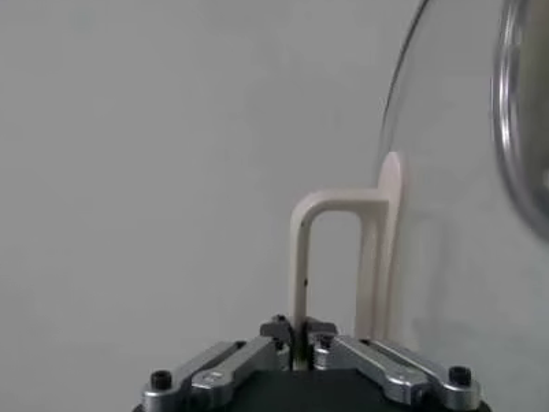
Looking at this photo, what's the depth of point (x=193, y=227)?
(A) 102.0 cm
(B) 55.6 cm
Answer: (B)
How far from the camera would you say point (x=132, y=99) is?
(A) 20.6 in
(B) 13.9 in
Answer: (A)
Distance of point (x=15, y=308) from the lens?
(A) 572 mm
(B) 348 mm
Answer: (A)
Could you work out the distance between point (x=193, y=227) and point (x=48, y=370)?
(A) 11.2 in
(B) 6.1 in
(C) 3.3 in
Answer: (A)
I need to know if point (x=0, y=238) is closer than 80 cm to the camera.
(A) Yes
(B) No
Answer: (A)
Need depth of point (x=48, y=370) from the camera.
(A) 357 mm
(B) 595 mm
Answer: (B)
